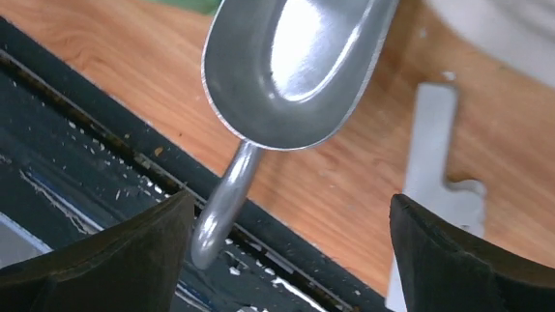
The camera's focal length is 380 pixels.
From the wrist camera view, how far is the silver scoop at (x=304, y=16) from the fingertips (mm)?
109
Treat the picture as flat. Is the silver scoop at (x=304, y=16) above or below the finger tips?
above
